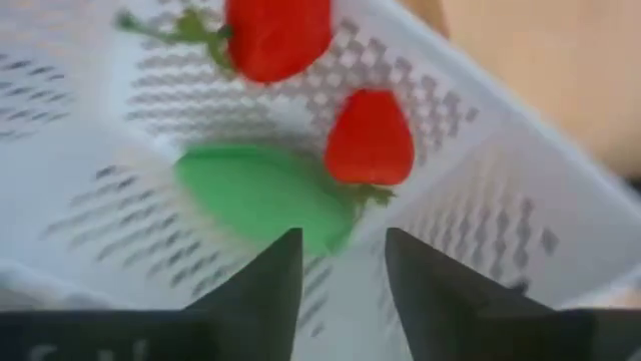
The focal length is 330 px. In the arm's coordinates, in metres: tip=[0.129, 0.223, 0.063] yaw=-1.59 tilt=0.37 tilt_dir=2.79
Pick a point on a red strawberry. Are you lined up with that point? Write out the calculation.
Red strawberry: at (371, 146)
Where the gripper would land: (354, 165)
Offset right in the image ≈ 0.006 m
Offset up in the image ≈ 0.008 m
Image right, in the arm's axes = (cos(yaw), sin(yaw)) = (cos(-1.59), sin(-1.59)) = (-0.019, -1.000)
Image up, in the arm's axes = (-sin(yaw), cos(yaw)) = (1.000, -0.019)
Move = offset right × image right + offset up × image up = 0.006 × (-0.019, -1.000) + 0.008 × (1.000, -0.019) = (0.008, -0.006) m
Goal = tip + move = (0.129, 0.223) + (0.008, -0.006) = (0.137, 0.217) m
Distance to move = √(0.008² + (-0.006)²) = 0.010 m
Lined up (within 0.02 m)? 0.010 < 0.02, so yes
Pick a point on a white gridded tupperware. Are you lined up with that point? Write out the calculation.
White gridded tupperware: at (112, 96)
Where the gripper would land: (354, 165)
Offset right in the image ≈ -0.124 m
Offset up in the image ≈ 0.013 m
Image right, in the arm's axes = (cos(yaw), sin(yaw)) = (cos(-1.59), sin(-1.59)) = (-0.019, -1.000)
Image up, in the arm's axes = (-sin(yaw), cos(yaw)) = (1.000, -0.019)
Move = offset right × image right + offset up × image up = -0.124 × (-0.019, -1.000) + 0.013 × (1.000, -0.019) = (0.015, 0.124) m
Goal = tip + move = (0.129, 0.223) + (0.015, 0.124) = (0.144, 0.347) m
Distance to move = √(0.015² + 0.124²) = 0.125 m
Lined up (within 0.02 m)? 0.125 ≥ 0.02, so no
